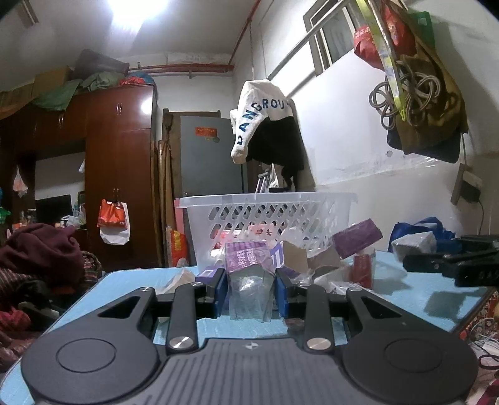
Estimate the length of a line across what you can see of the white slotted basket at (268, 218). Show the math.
Actual size ≈ 24.5 cm
Opposite edges: (191, 232), (348, 222)
Apparent size = √((348 - 191)² + (232 - 222)²) = 157 px
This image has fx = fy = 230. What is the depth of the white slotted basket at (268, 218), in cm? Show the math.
Distance from the camera = focal length × actual size / apparent size = 230 × 24.5 / 157 = 35.9 cm
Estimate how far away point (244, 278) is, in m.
0.13
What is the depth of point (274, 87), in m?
1.45
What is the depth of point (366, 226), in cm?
27.4
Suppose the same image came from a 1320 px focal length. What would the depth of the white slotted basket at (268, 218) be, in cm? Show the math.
Distance from the camera = focal length × actual size / apparent size = 1320 × 24.5 / 157 = 206.0 cm
